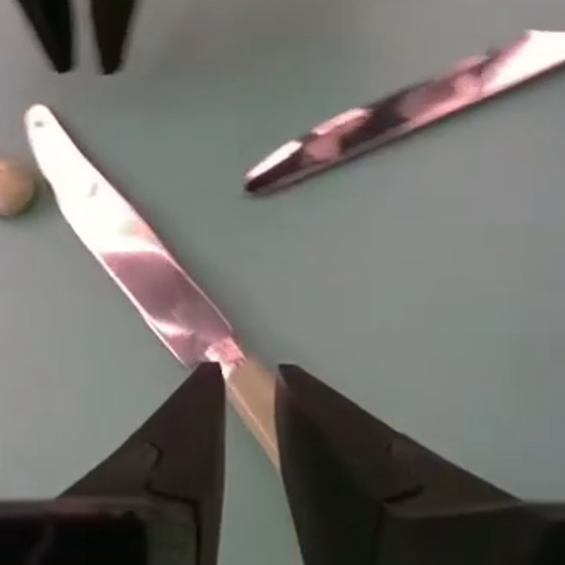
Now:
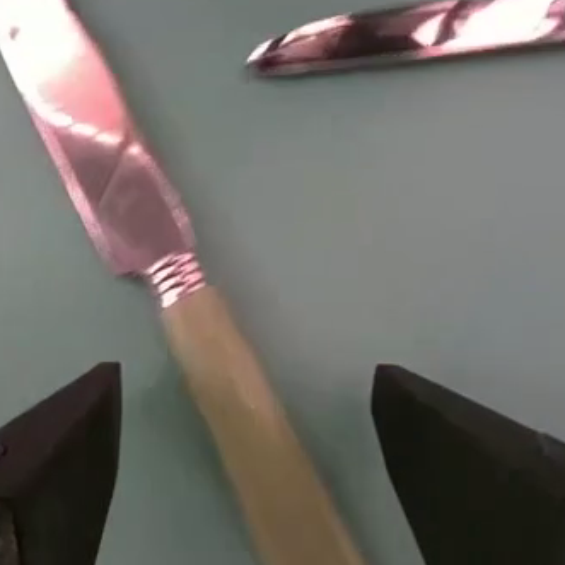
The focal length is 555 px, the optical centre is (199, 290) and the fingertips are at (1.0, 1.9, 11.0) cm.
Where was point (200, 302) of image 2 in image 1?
[248, 372]
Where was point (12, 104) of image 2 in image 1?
[86, 267]
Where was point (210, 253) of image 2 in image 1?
[247, 334]
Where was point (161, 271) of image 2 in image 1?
[213, 354]
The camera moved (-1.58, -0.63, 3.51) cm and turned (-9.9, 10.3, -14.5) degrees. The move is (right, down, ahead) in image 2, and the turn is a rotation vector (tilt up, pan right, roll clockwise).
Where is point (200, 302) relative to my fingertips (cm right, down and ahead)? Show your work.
Same point in image 1: (248, 372)
Lens distortion: small
With the camera's turn undone = (248, 372) rotated by (9.9, -10.3, 14.5) degrees = (139, 273)
Disparity in x = 139 - 200 = -61 px
Pixels from centre = 139 - 199 = -60 px
Depth = (focal length * move right - pixels from centre * move ahead) / disparity = (555 * (-1.58) - (-60) * 3.51) / (-61) = (-876.9 - (-210.6)) / (-61) = -666.3 / (-61) = 10.9 cm
Right of the camera = (x - centre x) * depth / focal length = (200 - 199) * 10.9 / 555 = 0.0 cm
Down from the camera = (y - centre y) * depth / focal length = (302 - 290) * 10.9 / 555 = 0.2 cm
Offset = (right, down, depth) - fingertips = (0.0, 0.2, 10.9) - (1.0, 1.9, 11.0) = (-1.0, -1.7, -0.1) cm
Is that point where the fingertips would close? maybe
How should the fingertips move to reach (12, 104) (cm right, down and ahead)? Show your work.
Same point in image 1: (86, 267)
Lens distortion: small
With the camera's turn undone = (86, 267) rotated by (9.9, -10.3, 14.5) degrees = (-4, 123)
Disparity in y = 123 - 104 = 19 px
Pixels from centre = 123 - 290 = -167 px
Depth = (focal length * move down - pixels from centre * move ahead) / disparity = (555 * (-0.63) - (-167) * 3.51) / 19 = (-349.65 - (-586.17)) / 19 = 236.52 / 19 = 12.4 cm
Right of the camera = (x - centre x) * depth / focal length = (12 - 199) * 12.4 / 555 = -4.2 cm
Down from the camera = (y - centre y) * depth / focal length = (104 - 290) * 12.4 / 555 = -4.2 cm
Offset = (right, down, depth) - fingertips = (-4.2, -4.2, 12.4) - (1.0, 1.9, 11.0) = (-5.2, -6.1, 1.4) cm
Is that point where the fingertips would close? no
